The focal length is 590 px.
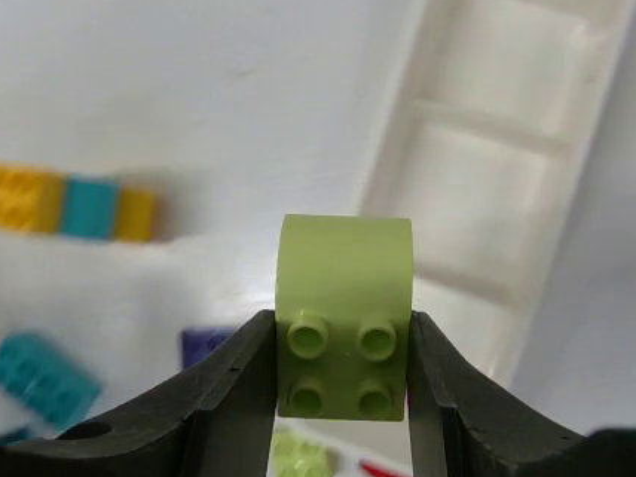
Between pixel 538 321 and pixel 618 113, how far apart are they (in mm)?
124

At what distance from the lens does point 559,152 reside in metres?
0.304

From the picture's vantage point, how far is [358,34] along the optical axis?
0.346 metres

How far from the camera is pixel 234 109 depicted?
361 mm

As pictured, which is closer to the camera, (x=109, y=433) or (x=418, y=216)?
(x=109, y=433)

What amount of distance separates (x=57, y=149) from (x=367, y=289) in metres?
0.317

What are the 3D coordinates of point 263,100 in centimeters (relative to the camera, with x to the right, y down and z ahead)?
(-3.2, -8.3, 35.7)

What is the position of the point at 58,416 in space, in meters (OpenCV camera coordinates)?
(-0.154, 0.106, 0.355)

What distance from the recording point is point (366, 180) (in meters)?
0.281

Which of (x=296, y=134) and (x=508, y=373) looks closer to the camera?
(x=508, y=373)

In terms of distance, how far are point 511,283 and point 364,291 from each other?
0.206m

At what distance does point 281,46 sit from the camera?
0.356m

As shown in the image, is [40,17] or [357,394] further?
[40,17]

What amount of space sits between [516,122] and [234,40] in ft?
0.579

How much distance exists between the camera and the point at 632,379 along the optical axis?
0.995ft

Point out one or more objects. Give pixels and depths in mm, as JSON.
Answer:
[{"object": "lime brick", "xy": [344, 338], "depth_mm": 133}]

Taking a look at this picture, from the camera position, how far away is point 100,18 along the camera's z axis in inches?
15.13

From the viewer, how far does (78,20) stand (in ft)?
1.272
